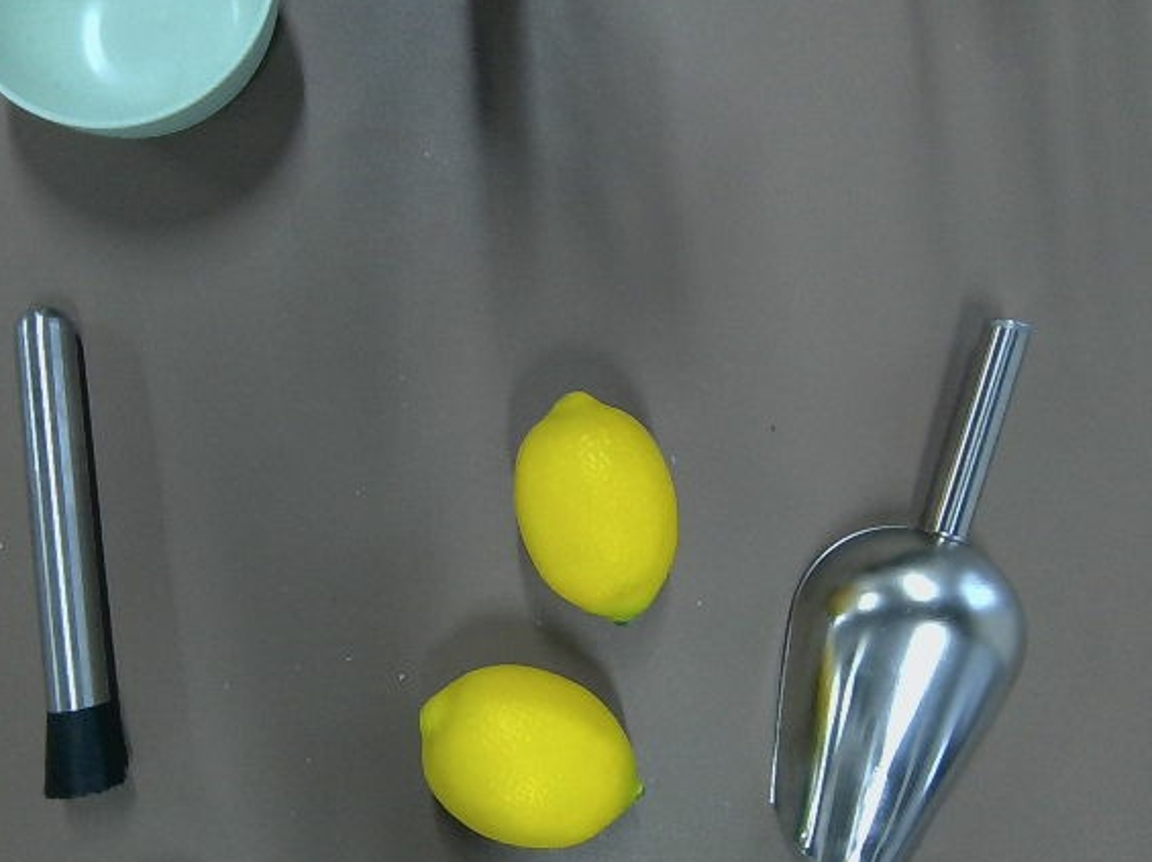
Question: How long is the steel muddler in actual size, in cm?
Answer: 20

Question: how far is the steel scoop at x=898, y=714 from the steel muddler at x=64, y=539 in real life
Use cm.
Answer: 35

